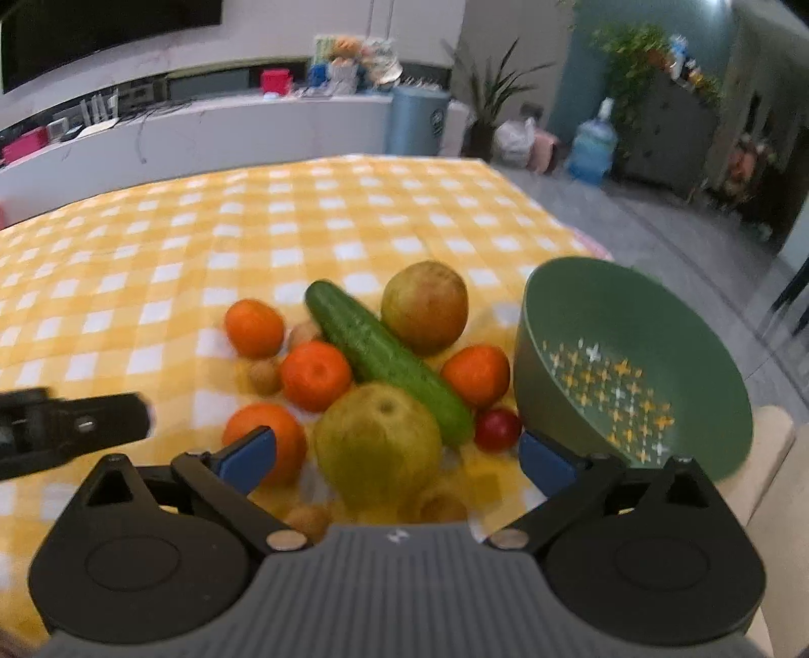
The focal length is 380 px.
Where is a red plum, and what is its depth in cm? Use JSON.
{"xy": [498, 430], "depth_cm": 22.1}
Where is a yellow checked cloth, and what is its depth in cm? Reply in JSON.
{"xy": [152, 284], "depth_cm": 30.3}
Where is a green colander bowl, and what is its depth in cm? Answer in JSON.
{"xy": [632, 350], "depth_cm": 29.0}
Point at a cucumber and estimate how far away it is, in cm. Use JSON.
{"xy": [387, 355], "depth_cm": 23.3}
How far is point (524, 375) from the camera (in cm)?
20.6
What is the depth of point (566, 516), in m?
0.06
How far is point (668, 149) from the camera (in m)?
2.04
